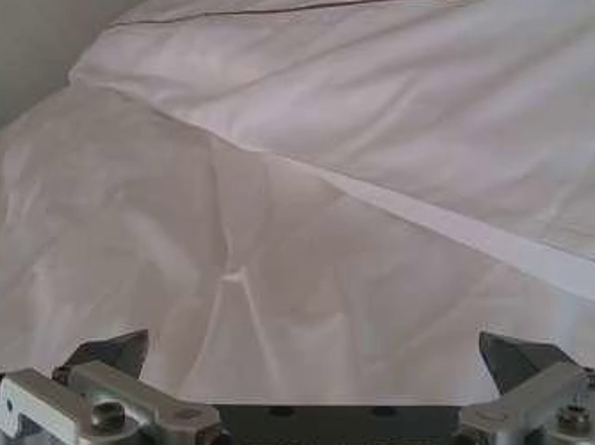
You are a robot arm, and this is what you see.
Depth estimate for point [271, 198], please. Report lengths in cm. 64.0
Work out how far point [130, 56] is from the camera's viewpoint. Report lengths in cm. 115.2
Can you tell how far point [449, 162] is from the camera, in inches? 17.0
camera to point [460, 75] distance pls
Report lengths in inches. 18.0
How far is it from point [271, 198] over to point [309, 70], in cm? 12.1
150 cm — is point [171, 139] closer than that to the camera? yes
